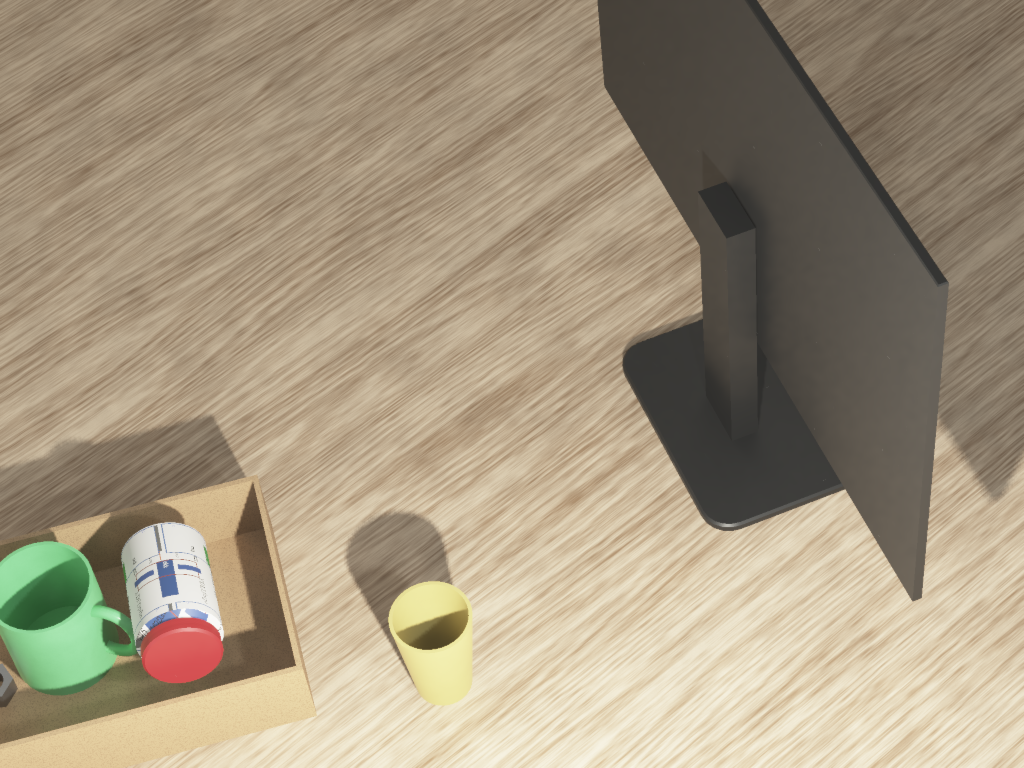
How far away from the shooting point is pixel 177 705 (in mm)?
1925

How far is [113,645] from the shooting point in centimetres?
201.2

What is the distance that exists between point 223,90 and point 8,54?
0.793ft

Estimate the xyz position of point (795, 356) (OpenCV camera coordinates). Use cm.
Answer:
(22.6, -2.2, 192.4)

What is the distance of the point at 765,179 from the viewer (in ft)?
6.017

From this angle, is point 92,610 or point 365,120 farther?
point 365,120

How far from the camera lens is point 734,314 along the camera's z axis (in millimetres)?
1974

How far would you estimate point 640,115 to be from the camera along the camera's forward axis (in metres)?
2.126

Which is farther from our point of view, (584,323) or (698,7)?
(584,323)

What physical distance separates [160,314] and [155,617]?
430 millimetres

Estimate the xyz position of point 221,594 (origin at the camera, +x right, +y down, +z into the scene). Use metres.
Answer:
(-0.249, 0.180, 2.067)

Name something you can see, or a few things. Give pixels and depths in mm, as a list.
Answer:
- mug [48, 600]: 2056 mm
- cup [434, 629]: 1981 mm

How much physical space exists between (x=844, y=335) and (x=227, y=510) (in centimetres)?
58.7

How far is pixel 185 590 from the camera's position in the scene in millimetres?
1940

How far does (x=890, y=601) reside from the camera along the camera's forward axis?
200.8 cm

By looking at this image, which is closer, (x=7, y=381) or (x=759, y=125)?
(x=759, y=125)

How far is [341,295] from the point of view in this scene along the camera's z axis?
2263 mm

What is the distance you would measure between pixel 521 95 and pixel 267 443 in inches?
18.62
